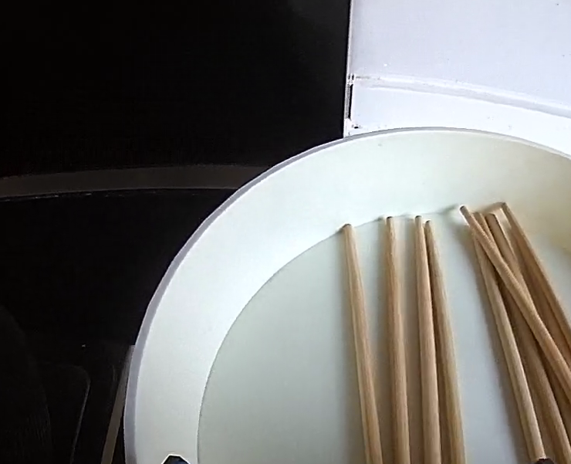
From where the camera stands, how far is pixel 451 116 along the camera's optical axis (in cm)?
35.5

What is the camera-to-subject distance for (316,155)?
226 mm

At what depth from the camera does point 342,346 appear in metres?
0.216

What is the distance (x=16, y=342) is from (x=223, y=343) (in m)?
0.107

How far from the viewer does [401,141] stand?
9.35 inches

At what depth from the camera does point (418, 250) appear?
24.7 cm

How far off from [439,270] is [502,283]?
0.118ft

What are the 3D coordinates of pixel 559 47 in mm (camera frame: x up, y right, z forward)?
(153, 196, 301)

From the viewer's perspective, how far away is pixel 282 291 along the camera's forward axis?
23.9cm

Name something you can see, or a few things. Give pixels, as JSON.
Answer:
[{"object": "black glass cooktop", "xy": [89, 13]}]

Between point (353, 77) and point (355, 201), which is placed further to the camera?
point (353, 77)

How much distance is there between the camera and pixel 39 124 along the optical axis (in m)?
0.316

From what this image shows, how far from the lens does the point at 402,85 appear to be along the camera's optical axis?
0.353 m

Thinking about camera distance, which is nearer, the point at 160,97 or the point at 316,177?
the point at 316,177

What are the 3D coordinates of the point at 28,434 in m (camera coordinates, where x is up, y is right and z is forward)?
(-0.080, -0.117, 0.173)

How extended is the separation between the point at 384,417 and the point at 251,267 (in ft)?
0.312

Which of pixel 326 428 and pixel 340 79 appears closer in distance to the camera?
pixel 326 428

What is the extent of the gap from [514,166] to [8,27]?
32.9 centimetres
